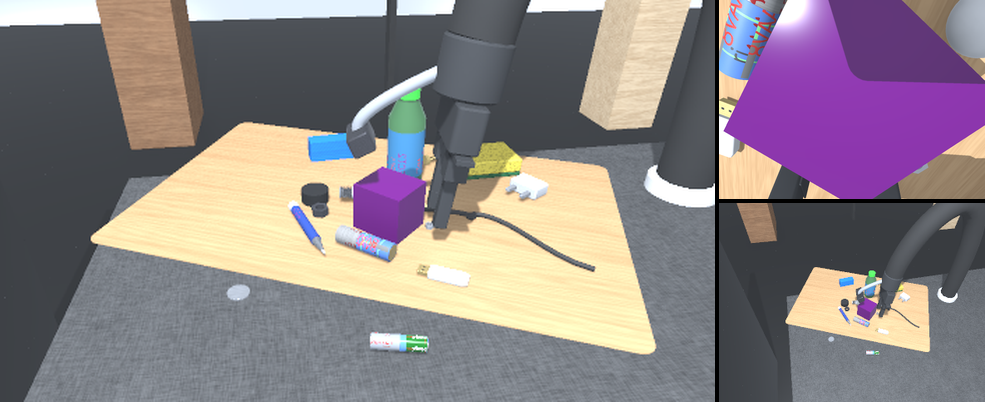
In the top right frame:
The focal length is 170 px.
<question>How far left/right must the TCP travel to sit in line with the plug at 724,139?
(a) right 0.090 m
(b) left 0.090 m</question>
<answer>(b) left 0.090 m</answer>
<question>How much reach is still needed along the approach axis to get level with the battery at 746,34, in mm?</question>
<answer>15 mm</answer>
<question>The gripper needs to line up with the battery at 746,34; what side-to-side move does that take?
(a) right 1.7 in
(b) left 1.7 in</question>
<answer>(b) left 1.7 in</answer>
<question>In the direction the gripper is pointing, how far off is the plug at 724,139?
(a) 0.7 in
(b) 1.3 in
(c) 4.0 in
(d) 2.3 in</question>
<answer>(a) 0.7 in</answer>
